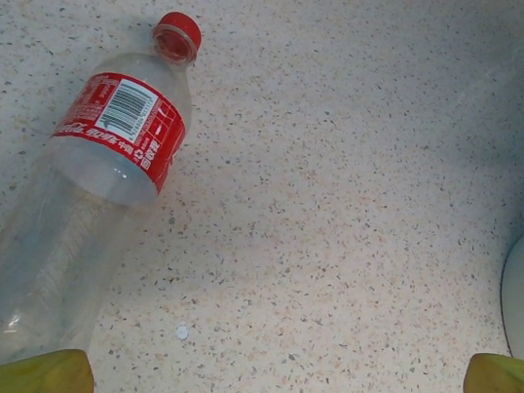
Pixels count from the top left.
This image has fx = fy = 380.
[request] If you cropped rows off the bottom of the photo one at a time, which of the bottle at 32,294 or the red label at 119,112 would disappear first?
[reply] the bottle
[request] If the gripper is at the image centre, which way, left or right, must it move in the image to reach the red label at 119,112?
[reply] left
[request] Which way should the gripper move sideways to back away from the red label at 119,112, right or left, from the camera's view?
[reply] right
